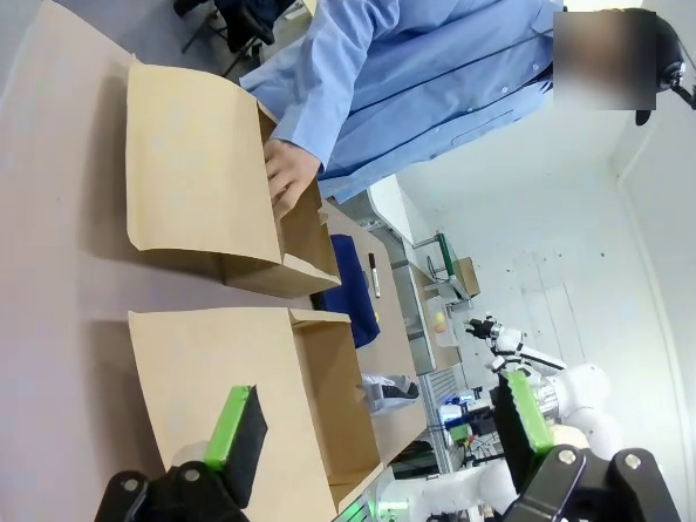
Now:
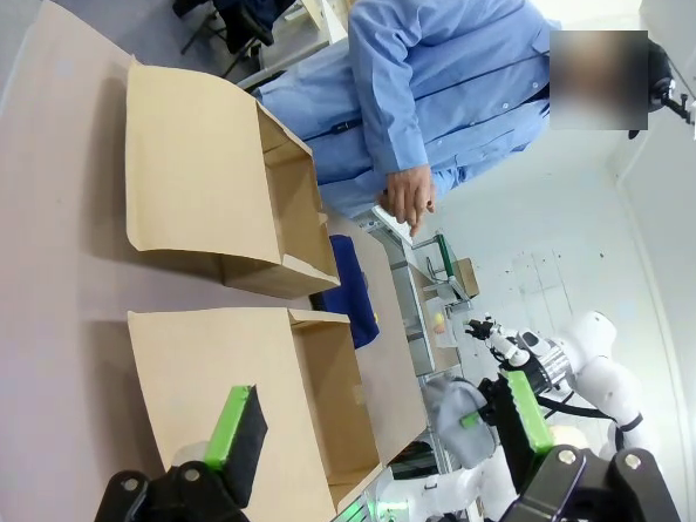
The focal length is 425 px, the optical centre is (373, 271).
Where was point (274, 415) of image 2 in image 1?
[274, 415]
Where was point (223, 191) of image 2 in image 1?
[223, 190]
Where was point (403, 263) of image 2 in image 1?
[404, 262]
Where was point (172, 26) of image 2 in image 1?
[173, 25]
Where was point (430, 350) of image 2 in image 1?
[431, 349]
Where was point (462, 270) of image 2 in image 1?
[462, 269]
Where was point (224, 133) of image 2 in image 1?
[224, 132]
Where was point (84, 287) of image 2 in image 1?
[85, 287]
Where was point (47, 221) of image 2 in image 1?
[47, 220]
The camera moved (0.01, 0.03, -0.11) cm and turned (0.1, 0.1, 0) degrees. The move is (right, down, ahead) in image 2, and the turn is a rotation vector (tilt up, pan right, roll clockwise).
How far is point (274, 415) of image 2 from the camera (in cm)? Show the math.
Same point in image 1: (274, 415)
Lens distortion: too large to triangulate
Estimated depth ≈ 38.5 cm
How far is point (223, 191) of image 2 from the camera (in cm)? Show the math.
Same point in image 1: (223, 190)
Lens distortion: too large to triangulate
Estimated depth ≈ 41.5 cm
